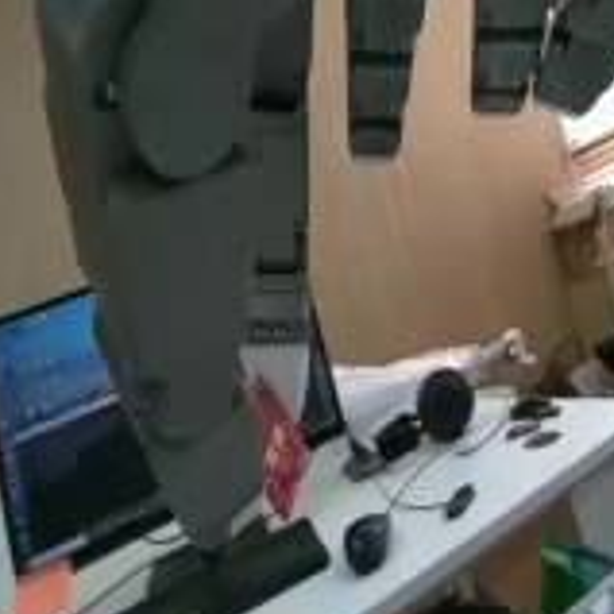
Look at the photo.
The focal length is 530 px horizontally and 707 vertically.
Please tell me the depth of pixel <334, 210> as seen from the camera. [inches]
107.1 in
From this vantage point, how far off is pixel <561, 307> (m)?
3.115 m
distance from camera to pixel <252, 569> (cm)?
73.6 cm
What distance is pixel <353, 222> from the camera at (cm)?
274.2 cm
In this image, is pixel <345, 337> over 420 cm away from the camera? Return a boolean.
false
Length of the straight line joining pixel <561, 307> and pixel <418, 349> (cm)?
103.4 cm
